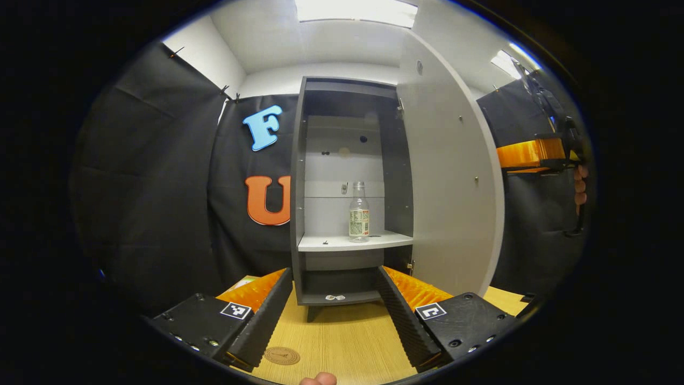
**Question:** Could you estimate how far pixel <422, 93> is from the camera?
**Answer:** Roughly 375 mm

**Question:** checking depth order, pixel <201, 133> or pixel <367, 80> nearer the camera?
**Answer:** Pixel <367, 80>

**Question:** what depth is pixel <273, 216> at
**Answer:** Roughly 818 mm

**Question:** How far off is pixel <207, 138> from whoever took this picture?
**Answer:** Roughly 720 mm

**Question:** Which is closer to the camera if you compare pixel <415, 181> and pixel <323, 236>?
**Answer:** Pixel <415, 181>

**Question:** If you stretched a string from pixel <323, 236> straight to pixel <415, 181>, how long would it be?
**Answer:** Roughly 380 mm

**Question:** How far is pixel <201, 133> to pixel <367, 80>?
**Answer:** Roughly 904 mm

